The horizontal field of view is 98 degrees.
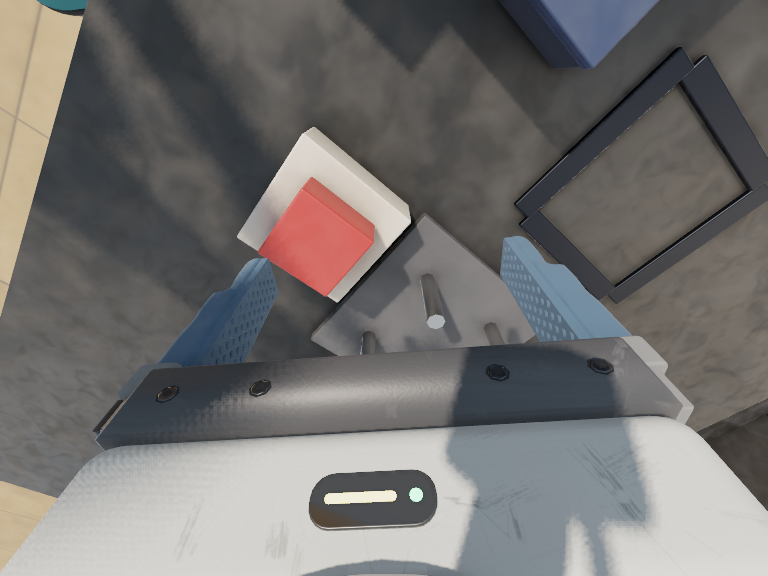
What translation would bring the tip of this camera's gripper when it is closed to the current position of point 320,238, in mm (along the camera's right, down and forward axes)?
(-49, -27, 93)

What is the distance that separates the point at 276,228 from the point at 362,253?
67 mm

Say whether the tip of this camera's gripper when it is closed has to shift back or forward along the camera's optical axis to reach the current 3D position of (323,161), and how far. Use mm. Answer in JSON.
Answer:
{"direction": "forward", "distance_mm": 98}

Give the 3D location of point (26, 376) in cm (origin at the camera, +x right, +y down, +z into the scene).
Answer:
(-48.1, 11.9, 45.3)

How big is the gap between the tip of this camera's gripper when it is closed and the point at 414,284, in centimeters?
19.8

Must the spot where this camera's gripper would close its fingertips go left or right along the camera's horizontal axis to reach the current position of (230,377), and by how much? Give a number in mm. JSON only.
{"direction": "left", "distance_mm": 36}

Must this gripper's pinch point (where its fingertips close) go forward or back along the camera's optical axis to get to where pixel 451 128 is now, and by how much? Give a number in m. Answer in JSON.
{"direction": "forward", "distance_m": 0.126}

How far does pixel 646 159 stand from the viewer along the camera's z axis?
30.2cm

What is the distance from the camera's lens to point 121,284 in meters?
0.375

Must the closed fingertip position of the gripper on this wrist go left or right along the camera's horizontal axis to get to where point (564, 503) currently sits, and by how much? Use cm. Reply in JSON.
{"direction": "right", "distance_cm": 2.5}

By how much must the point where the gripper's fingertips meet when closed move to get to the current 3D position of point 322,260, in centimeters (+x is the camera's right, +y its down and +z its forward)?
(-5.0, -1.1, 10.3)

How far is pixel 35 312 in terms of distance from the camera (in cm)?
39.6

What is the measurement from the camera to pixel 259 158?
30.4 cm

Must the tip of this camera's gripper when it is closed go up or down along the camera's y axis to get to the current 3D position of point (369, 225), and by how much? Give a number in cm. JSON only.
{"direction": "up", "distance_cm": 4.1}

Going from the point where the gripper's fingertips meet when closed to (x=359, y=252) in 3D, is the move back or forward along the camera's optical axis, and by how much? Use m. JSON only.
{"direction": "forward", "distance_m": 0.099}

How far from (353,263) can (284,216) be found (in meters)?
0.062

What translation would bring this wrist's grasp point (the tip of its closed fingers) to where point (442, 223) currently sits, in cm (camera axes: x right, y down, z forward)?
(5.7, -5.4, 17.2)

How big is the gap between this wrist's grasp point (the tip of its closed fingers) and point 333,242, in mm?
105

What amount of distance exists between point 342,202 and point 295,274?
0.229ft

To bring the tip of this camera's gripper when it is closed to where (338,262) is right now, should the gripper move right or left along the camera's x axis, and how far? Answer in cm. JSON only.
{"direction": "left", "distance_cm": 3.7}
